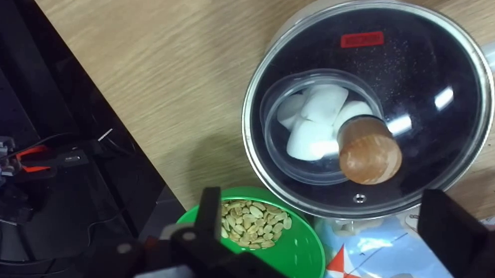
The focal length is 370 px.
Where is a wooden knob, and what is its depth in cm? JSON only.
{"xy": [369, 155], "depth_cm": 20.3}
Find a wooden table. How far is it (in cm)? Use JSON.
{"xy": [175, 65], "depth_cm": 33.7}
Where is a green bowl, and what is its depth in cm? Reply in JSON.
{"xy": [302, 248], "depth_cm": 37.1}
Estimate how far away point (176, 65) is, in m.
0.336
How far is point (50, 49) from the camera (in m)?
0.374
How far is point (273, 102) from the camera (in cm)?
27.0
